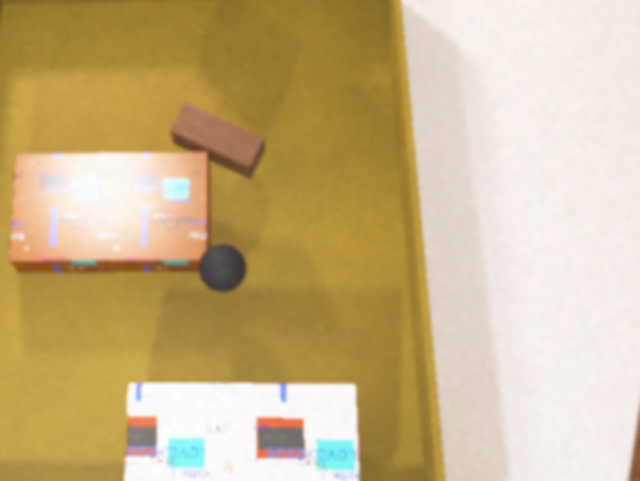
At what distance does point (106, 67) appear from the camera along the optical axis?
4.055 feet

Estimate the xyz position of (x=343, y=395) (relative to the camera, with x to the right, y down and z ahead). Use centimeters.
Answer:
(1.6, 11.4, 97.5)

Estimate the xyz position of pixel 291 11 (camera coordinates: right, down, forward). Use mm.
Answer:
(-27, -227, 1278)

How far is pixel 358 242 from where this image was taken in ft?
3.73

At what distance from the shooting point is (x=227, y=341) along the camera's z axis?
3.546 feet

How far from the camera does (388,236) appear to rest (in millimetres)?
1140

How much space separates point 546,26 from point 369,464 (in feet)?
1.60

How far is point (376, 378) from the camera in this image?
42.02 inches

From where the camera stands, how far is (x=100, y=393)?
1.05 metres

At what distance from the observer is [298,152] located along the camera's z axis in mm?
1186

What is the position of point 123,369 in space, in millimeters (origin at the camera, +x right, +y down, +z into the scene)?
(-161, 107, 1064)

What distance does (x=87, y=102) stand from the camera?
3.979 feet

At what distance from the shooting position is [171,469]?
3.117 ft
